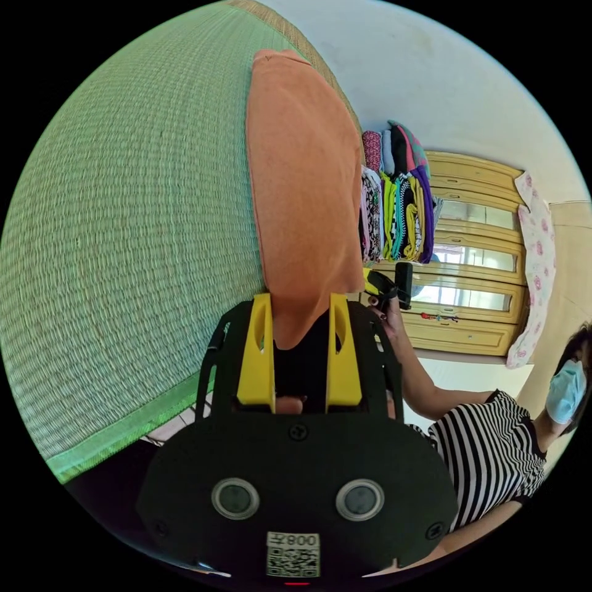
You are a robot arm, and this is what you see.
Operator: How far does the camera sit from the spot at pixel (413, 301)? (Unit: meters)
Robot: 1.628 m
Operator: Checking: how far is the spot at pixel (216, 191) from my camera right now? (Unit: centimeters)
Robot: 15.7 cm
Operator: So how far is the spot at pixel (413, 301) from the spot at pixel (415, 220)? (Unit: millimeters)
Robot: 1255 mm
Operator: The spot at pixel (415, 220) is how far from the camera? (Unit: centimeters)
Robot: 65.4 cm
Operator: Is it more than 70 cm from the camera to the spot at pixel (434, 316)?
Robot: Yes
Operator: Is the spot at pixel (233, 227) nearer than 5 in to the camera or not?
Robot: No
